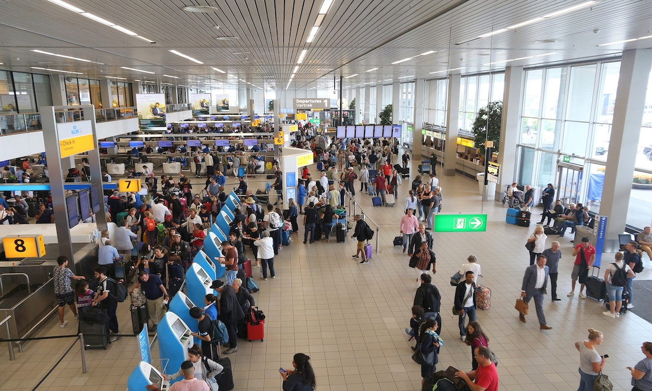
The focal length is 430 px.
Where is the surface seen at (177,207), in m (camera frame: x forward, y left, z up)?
(12.85, 4.45, -0.36)

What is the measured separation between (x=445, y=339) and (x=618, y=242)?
8130 millimetres

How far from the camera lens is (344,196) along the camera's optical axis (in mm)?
17016

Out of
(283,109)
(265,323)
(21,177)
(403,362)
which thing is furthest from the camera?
(283,109)

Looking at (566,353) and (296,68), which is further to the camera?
(296,68)

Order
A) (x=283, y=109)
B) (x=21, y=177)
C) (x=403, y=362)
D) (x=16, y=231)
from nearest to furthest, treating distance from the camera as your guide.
(x=403, y=362) → (x=16, y=231) → (x=21, y=177) → (x=283, y=109)

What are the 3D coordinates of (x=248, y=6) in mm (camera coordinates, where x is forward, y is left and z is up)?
(6426, 1167, 2827)

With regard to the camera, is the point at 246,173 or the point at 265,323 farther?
the point at 246,173

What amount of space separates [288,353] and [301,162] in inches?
367

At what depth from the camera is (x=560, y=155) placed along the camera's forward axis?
16.6 m

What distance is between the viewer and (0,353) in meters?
7.25

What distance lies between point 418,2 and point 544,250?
657 centimetres

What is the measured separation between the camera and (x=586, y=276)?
9.28m

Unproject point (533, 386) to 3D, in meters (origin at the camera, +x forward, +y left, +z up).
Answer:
(6.27, -3.03, -2.79)

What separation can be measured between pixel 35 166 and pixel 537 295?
23832 millimetres

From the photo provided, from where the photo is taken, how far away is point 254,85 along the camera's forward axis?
130 feet

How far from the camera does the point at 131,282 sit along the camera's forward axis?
395 inches

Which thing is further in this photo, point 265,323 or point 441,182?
point 441,182

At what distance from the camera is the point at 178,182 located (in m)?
21.7

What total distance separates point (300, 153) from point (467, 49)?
656 centimetres

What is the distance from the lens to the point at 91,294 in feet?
25.0

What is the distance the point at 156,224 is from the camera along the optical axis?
11.8 m

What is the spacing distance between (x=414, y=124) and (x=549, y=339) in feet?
77.0
